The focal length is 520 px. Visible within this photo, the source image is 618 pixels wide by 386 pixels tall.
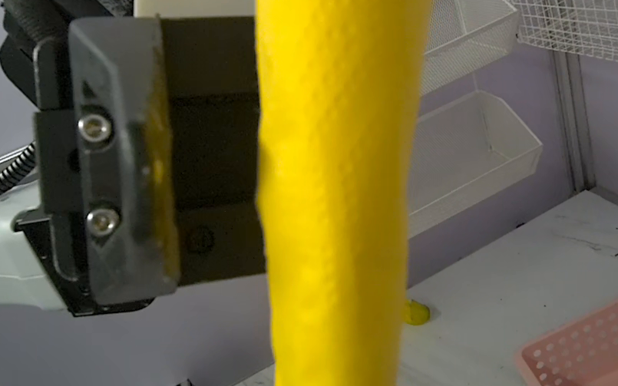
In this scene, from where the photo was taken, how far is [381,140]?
5.5 cm

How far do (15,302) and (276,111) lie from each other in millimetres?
304

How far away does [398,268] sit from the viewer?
6.1 centimetres

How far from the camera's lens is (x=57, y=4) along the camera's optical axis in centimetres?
21.2

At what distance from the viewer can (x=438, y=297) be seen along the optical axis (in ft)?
2.533

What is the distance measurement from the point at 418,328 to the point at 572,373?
223 millimetres

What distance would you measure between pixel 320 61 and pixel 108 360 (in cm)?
83.9

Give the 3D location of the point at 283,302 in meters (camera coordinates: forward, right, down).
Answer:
(0.063, -0.003, 0.012)

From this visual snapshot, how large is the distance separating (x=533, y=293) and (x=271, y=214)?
2.406ft

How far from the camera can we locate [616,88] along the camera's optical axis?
28.42 inches

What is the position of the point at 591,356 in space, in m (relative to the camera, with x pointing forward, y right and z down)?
(0.555, 0.310, 0.166)

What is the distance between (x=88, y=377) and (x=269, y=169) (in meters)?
0.846

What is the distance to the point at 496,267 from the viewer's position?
77.7 centimetres

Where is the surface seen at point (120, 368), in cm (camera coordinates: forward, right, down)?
(81.1, -27.5, 24.1)

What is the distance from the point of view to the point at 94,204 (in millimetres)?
131

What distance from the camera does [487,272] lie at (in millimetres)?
778

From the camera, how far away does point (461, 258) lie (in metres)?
0.866
